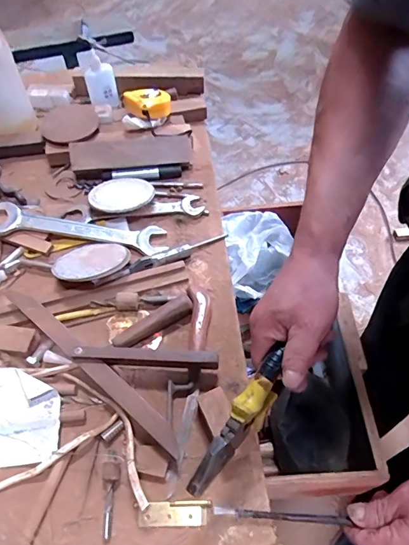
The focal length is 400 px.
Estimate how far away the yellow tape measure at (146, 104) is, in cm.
67.4
